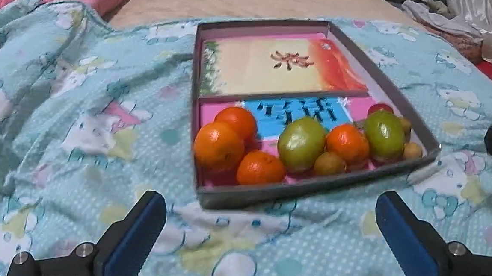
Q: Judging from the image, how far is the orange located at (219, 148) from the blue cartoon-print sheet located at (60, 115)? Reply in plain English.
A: A straight line from the orange located at (219, 148) to the blue cartoon-print sheet located at (60, 115) would be 20.0 centimetres long.
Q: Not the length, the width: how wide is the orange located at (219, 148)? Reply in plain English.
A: A grasp on the orange located at (219, 148) requires a jaw opening of about 3.8 centimetres.
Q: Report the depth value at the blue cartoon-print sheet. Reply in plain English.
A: The scene depth at the blue cartoon-print sheet is 22.0 centimetres.
